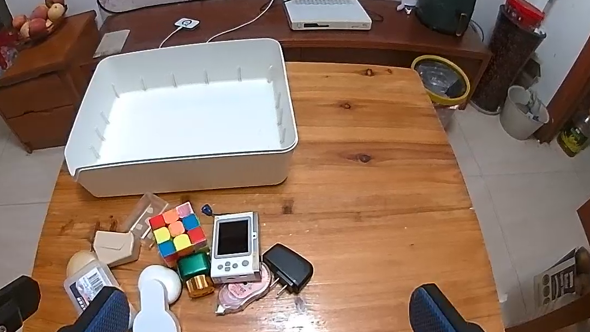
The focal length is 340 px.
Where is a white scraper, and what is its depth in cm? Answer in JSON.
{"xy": [156, 313], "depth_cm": 33.5}
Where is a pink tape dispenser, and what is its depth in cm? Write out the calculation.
Pixel: (239, 292)
Opposite edges: (217, 306), (272, 278)
Apparent size = sqrt((272 - 217)**2 + (306 - 278)**2) = 62 px
Real size ~ 7.1 cm
Depth = focal length * real size / apparent size = 340 * 7.1 / 62 = 38.9 cm
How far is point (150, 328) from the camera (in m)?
0.330
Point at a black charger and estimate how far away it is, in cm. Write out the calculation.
Pixel: (288, 267)
Opposite edges: (266, 250), (306, 284)
Apparent size = sqrt((306 - 266)**2 + (284 - 250)**2) = 52 px
Real size ~ 6.0 cm
Depth = focal length * real size / apparent size = 340 * 6.0 / 52 = 39.2 cm
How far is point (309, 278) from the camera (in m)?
0.371
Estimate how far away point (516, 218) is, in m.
1.133
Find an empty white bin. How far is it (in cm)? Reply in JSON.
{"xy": [184, 122], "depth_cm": 52.0}
